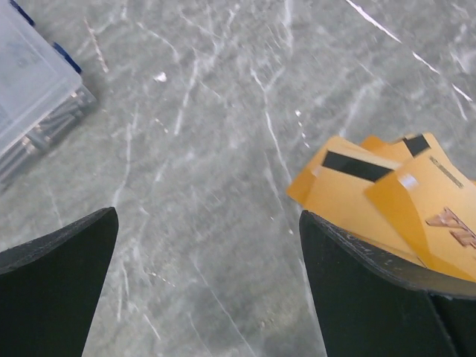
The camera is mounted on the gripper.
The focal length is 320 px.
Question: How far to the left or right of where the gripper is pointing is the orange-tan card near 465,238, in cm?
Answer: 14.4 centimeters right

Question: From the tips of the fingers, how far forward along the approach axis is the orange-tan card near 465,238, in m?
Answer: approx. 0.008 meters

